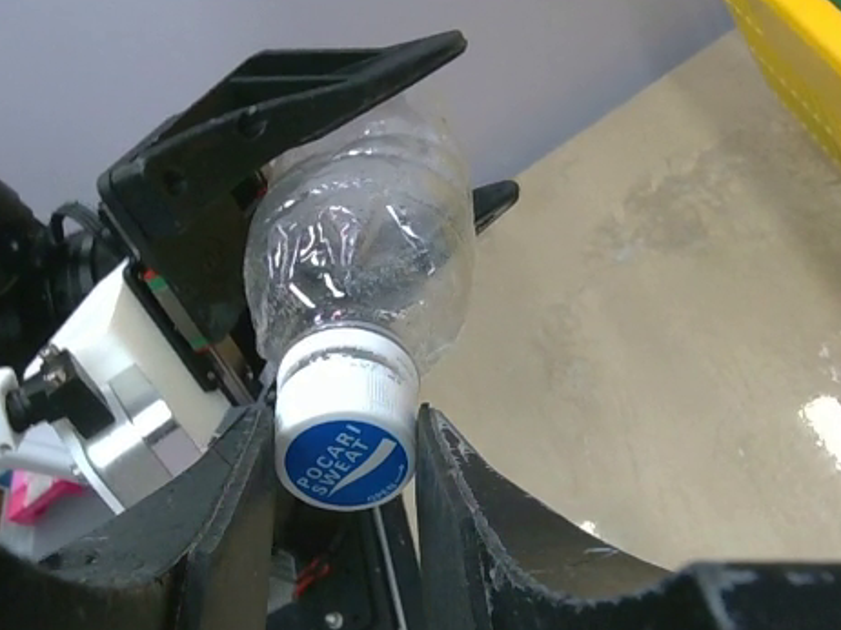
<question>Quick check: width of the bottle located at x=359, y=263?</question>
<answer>about 0.058 m</answer>
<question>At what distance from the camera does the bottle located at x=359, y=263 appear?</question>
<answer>about 0.174 m</answer>
